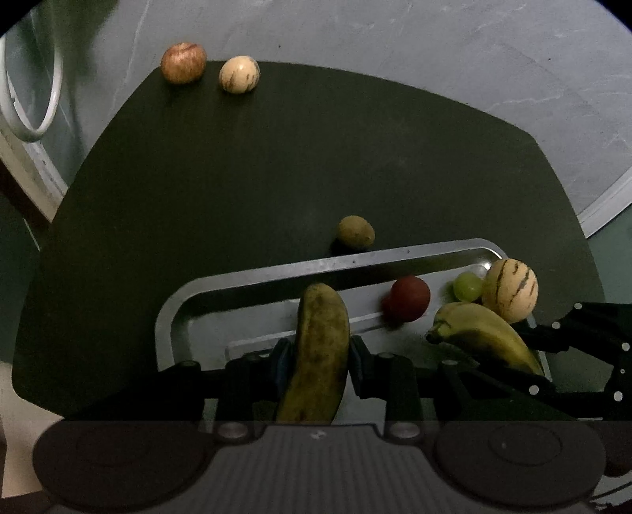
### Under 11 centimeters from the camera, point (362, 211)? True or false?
false

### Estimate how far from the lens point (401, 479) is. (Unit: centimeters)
4.2 centimeters

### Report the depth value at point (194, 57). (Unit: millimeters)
261 millimeters

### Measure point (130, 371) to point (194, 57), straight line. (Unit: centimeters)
34.1 centimeters

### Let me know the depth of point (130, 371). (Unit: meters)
0.158 meters

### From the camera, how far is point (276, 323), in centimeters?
18.8 centimeters

